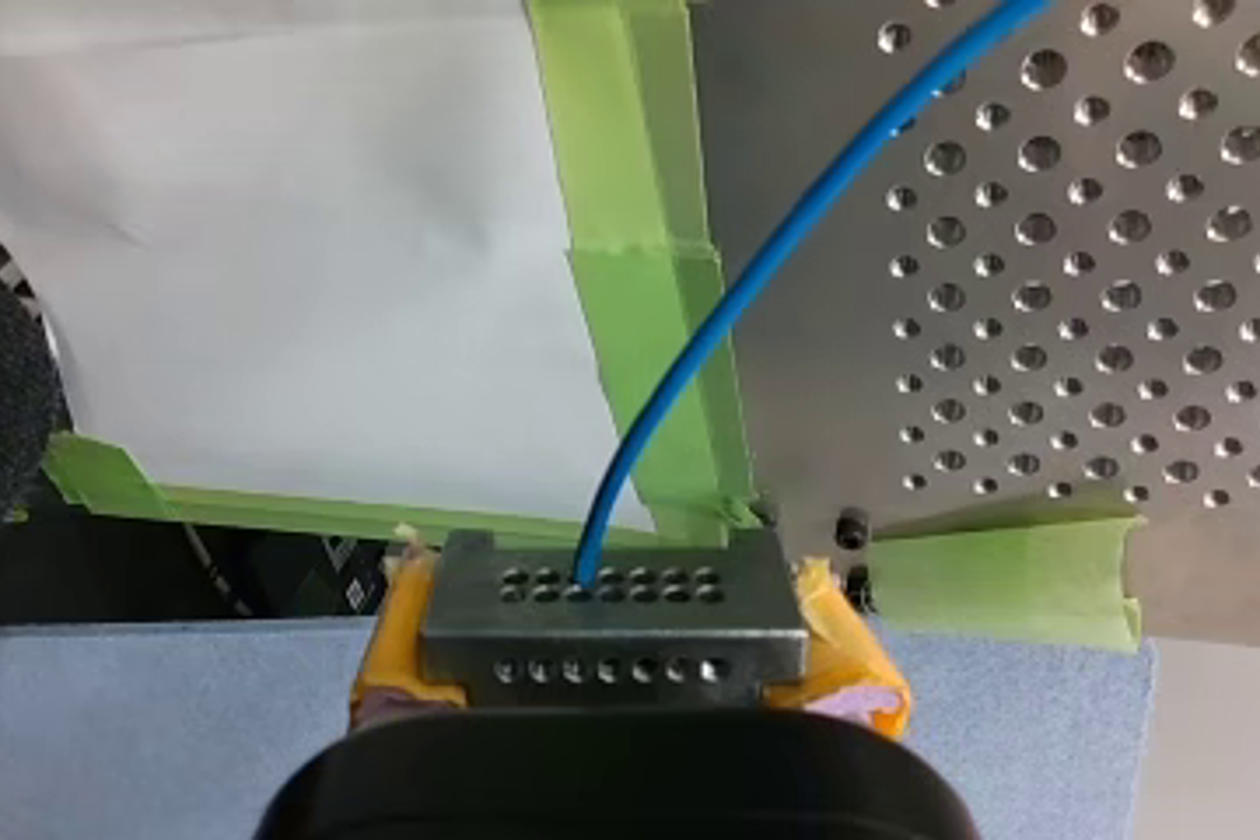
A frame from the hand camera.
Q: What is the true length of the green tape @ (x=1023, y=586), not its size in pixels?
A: 7.5cm
